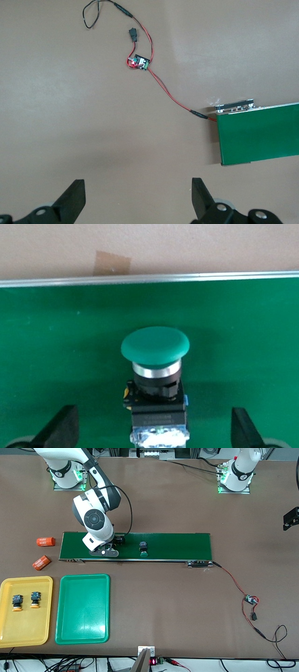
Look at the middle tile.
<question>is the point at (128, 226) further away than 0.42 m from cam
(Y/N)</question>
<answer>N.</answer>
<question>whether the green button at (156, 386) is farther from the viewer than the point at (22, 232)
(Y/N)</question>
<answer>N.</answer>
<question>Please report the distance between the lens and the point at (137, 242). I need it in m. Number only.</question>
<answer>0.213</answer>
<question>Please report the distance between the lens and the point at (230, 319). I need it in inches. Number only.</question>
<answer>6.4</answer>
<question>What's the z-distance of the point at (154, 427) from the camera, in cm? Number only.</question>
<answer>15.5</answer>
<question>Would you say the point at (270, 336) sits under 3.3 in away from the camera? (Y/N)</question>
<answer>N.</answer>
